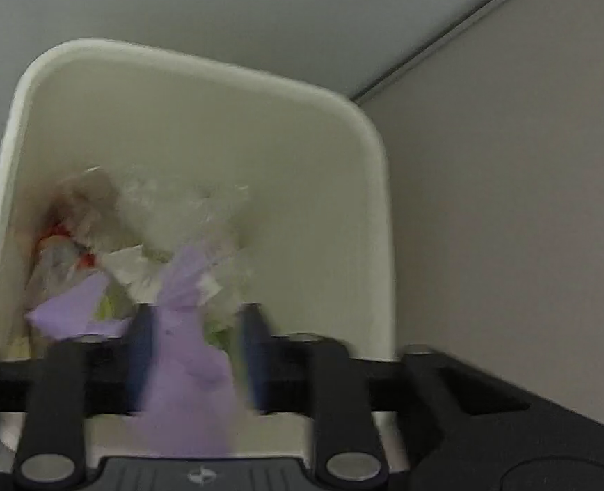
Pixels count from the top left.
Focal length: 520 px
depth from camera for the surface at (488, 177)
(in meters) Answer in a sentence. The camera sees the surface at (488, 177) at a depth of 0.295m.
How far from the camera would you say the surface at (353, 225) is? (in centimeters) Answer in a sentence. The camera is separated from the surface at (353, 225) by 32.2cm.
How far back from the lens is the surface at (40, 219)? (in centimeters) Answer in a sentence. The range from the camera to the surface at (40, 219) is 34.0cm.
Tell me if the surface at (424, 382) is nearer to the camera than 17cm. Yep.
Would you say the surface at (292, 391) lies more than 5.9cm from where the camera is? Yep.
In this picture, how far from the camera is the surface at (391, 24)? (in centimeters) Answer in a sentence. From where the picture was taken, the surface at (391, 24) is about 30.0cm away.
